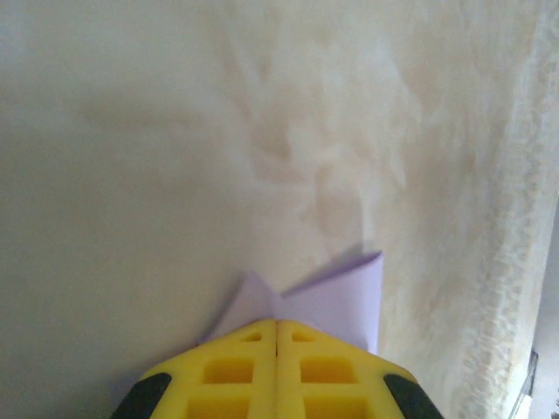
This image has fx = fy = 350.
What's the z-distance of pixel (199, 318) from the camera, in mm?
78 millimetres, roughly.
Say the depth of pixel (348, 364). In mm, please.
Somewhere near 70 millimetres.
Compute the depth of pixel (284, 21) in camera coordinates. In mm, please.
That's 82 millimetres.
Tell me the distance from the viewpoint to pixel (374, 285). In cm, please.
The camera is 13.2 centimetres from pixel (374, 285).
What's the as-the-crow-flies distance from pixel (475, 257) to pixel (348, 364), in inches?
The distance is about 7.8 inches.
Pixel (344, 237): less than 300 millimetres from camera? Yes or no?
Yes.
